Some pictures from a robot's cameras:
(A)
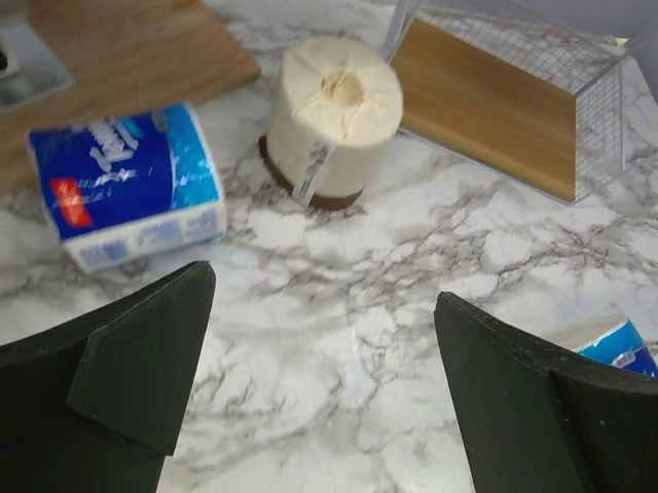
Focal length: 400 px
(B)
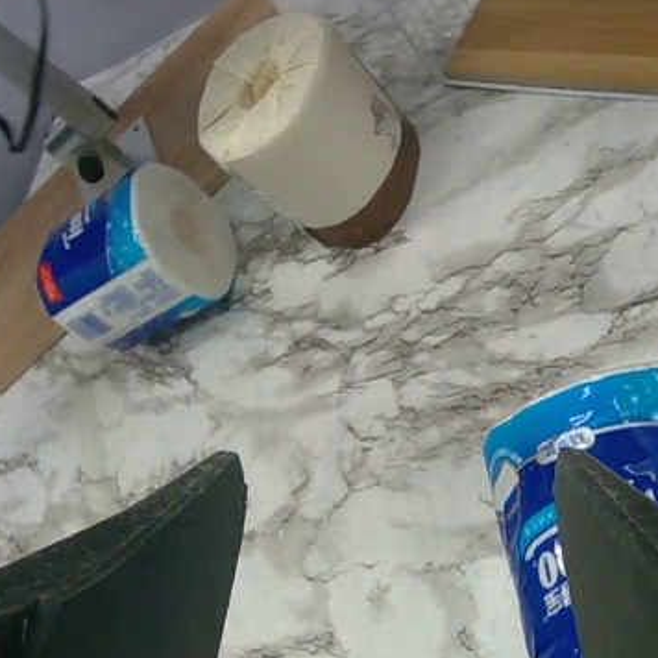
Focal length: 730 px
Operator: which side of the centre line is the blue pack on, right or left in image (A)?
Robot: left
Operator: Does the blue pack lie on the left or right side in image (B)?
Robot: right
